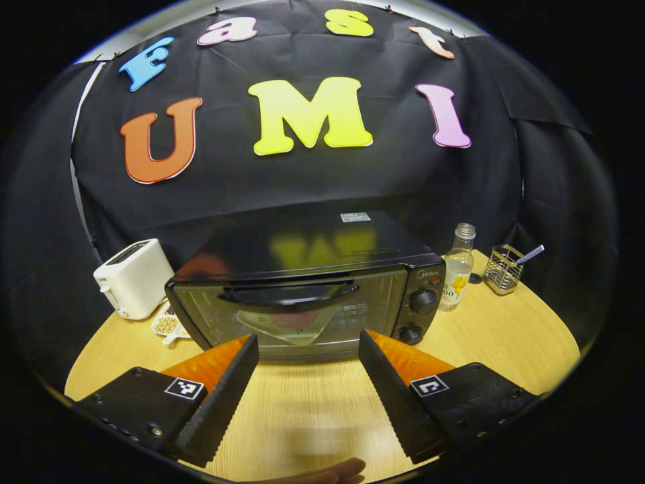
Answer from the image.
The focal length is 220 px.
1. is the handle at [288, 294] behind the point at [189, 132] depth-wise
nope
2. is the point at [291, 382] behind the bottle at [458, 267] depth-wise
nope
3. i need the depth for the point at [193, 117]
roughly 46.3 centimeters
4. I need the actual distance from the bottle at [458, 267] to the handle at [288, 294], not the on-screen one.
roughly 32.3 centimeters
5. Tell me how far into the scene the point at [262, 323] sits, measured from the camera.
roughly 24.6 centimeters
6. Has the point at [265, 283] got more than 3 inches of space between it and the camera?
yep
